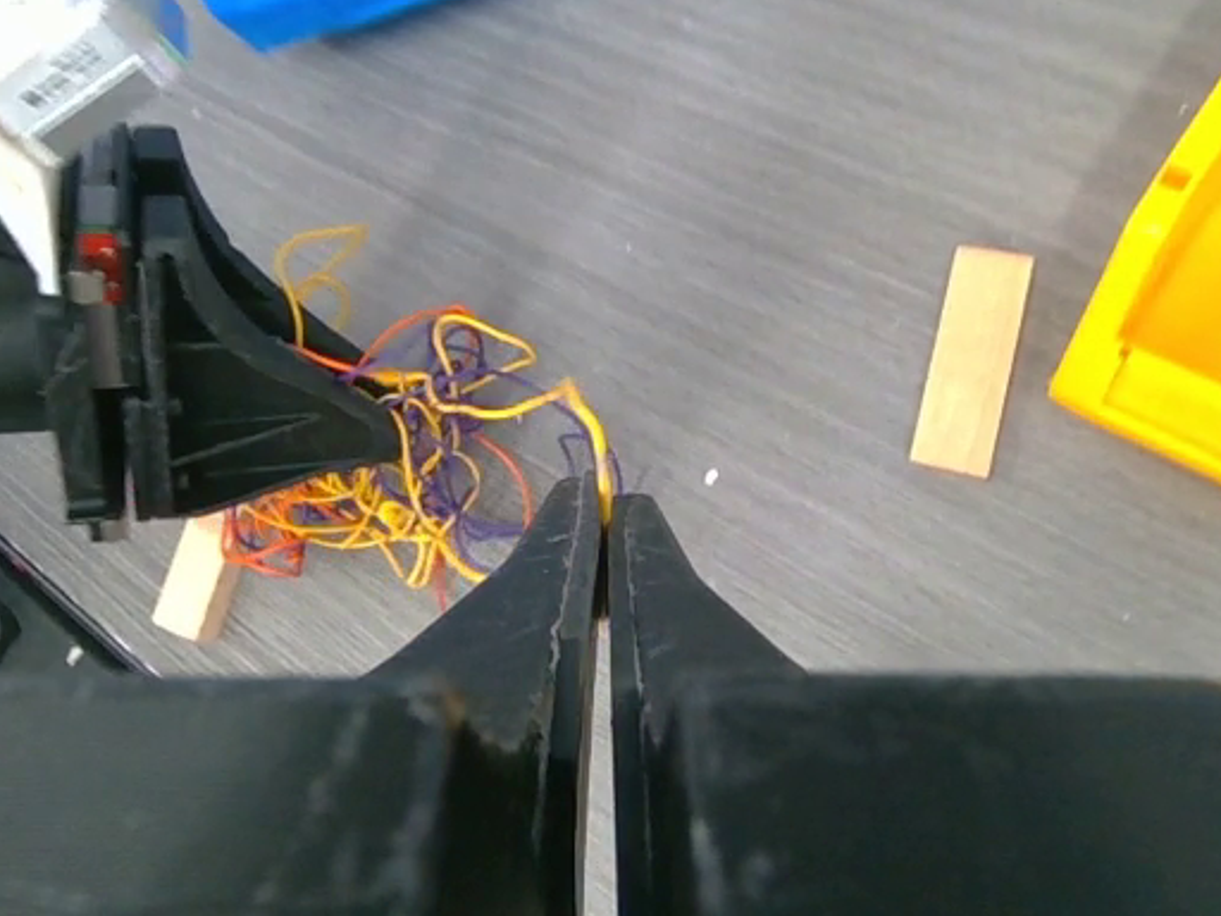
Q: Is the small wooden block @ (993, 273) under 11 millimetres wide? Return a boolean.
A: False
Q: If the camera stays put, does the small wooden block @ (993, 273) need to go right or left to end up horizontally centred?
A: Left.
